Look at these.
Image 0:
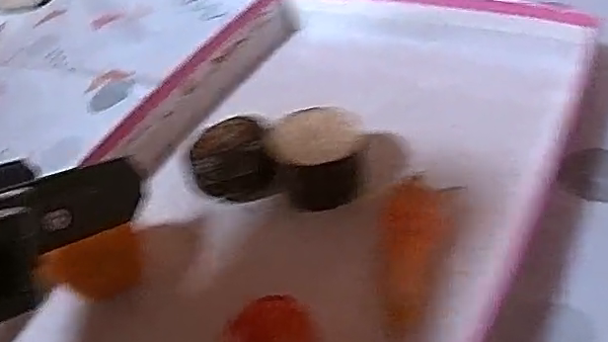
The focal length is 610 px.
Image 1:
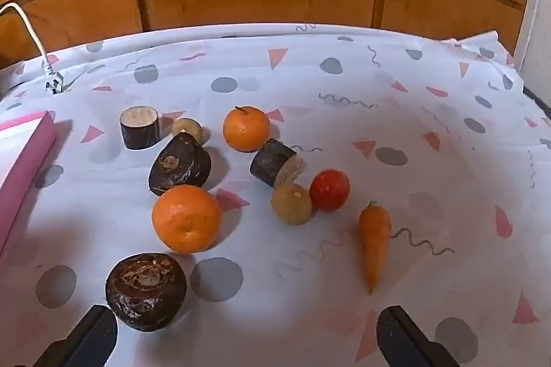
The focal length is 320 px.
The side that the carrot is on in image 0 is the right.
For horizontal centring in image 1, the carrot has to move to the left.
